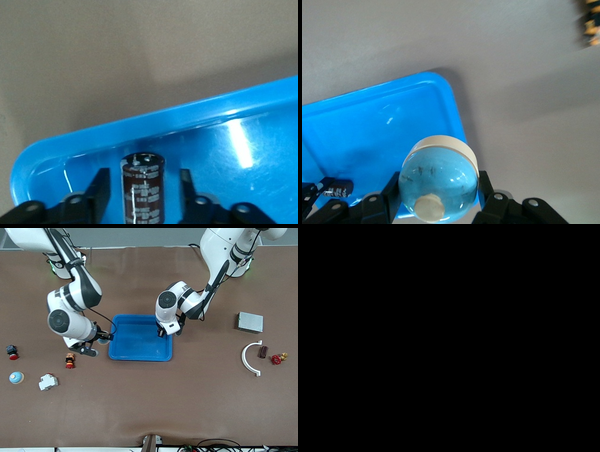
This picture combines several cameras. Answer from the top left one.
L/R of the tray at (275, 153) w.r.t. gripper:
Right
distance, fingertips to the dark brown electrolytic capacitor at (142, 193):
3 centimeters
